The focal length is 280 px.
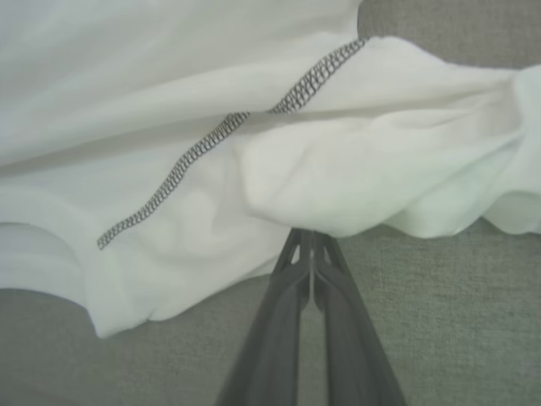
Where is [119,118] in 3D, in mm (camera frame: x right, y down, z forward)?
(-68, -38, 132)

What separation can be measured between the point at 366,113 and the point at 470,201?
0.05 meters

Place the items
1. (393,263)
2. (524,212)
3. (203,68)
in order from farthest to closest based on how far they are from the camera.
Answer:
(203,68), (393,263), (524,212)

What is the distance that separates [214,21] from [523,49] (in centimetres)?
14.2

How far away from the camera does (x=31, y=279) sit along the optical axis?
179mm

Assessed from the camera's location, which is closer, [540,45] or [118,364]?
[540,45]

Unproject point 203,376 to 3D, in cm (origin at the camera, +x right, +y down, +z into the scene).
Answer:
(-3.4, 8.9, 14.5)

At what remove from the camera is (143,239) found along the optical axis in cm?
15.2

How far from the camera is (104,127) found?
0.449 ft

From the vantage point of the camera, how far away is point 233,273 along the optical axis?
0.445 feet

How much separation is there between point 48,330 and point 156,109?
0.518 ft

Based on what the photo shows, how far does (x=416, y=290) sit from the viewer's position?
11.4cm

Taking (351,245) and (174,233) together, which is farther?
(174,233)

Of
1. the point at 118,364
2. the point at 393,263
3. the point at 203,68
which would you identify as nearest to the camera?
the point at 393,263

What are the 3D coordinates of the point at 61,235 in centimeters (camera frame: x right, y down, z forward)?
(-11.8, 1.9, 16.9)

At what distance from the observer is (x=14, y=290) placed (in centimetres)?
19.2

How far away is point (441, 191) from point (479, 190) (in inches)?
0.49

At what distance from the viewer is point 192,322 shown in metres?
0.15

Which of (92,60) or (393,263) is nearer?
(393,263)

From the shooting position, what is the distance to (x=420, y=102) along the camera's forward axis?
0.326 ft

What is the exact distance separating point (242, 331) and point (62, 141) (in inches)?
5.11

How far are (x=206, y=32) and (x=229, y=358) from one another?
161 millimetres

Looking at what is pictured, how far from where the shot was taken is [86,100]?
0.531 feet
